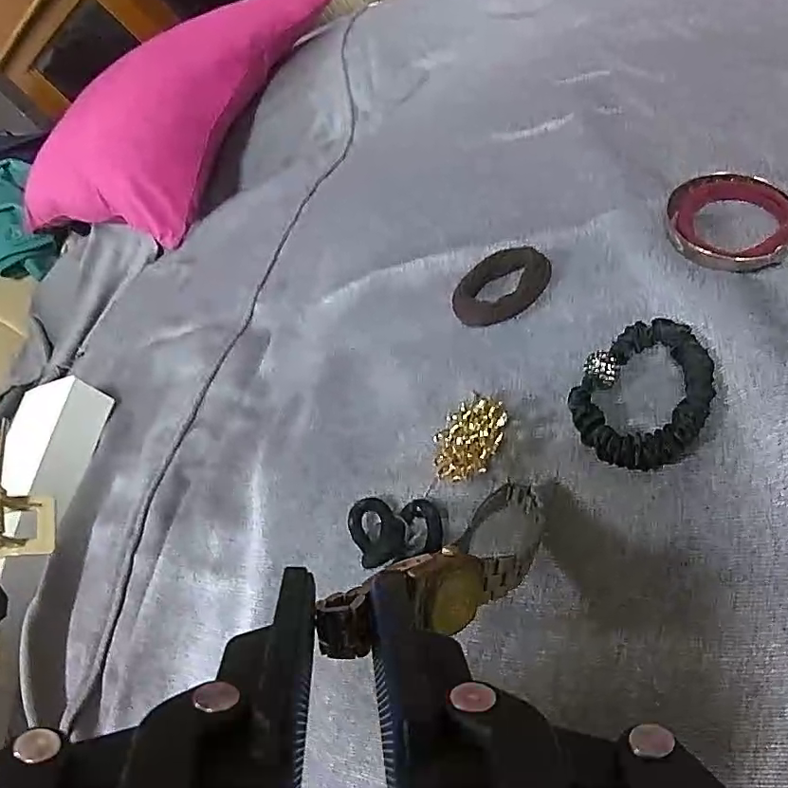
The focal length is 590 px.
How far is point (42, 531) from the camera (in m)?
0.22
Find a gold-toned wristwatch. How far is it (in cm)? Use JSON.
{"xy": [458, 590], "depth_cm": 14.2}
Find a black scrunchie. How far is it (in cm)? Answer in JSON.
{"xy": [643, 395], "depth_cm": 18.5}
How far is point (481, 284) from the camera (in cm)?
26.5
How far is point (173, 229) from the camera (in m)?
0.56
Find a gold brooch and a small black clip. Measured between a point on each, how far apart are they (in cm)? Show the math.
Gold brooch: at (472, 438), depth ≈ 21.9 cm
Small black clip: at (392, 523), depth ≈ 21.5 cm
Offset across the image ≈ 4.4 cm
Depth offset = 21.9 - 21.5 = 0.4 cm
Straight-line distance = √(offset across the image² + depth offset²) = √(4.4² + 0.4²) = 4.4 cm
